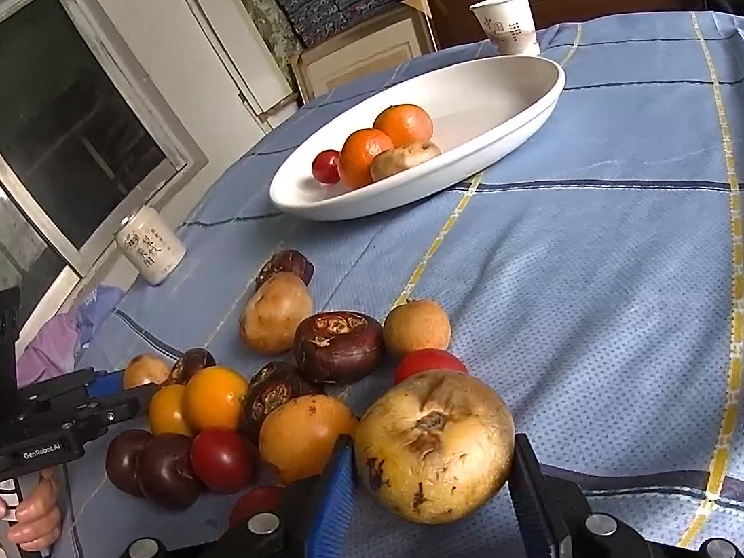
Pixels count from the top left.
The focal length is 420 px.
Tapping the paper cup at (505, 18) on its left edge sends it which way, away from the centre or toward the centre of the image? away from the centre
If my eyes are on the yellow-brown blemished fruit at (433, 441) and I'm where the camera is, should I glance right or left to spot the yellow-brown round fruit at (297, 435)? left
If the robot must leave behind whichever item appears nearer the top of the photo, which of the paper cup at (505, 18) or the yellow-brown round fruit at (297, 435) does it take? the yellow-brown round fruit
If every pixel's x is replaced by image width minus x, does the paper cup at (505, 18) then sit to the left or right of the yellow-brown round fruit at (297, 435)? left
If the photo were mistakenly rotated 180 degrees and then flipped left-to-right, which side of centre would the white plate at (490, 104) be on, right or left? right
